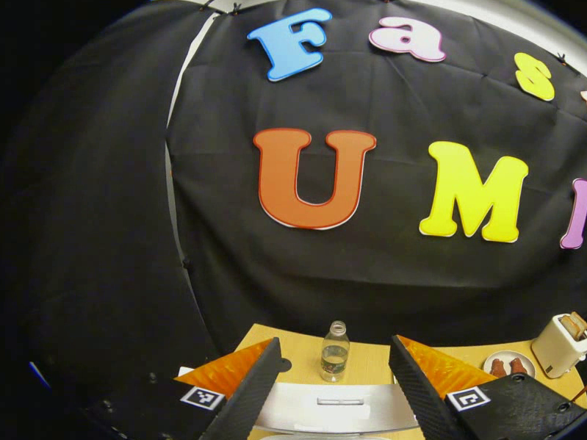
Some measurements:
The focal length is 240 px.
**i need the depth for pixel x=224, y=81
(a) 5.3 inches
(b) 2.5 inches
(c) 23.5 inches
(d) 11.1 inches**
c

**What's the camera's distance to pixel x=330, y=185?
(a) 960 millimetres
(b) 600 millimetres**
b

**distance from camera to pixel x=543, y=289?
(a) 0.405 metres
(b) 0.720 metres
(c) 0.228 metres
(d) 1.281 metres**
a

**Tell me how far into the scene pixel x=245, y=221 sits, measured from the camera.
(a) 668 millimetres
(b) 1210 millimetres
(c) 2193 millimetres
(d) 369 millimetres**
a

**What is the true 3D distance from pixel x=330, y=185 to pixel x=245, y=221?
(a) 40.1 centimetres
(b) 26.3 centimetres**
b

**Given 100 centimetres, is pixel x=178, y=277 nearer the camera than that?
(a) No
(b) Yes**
b

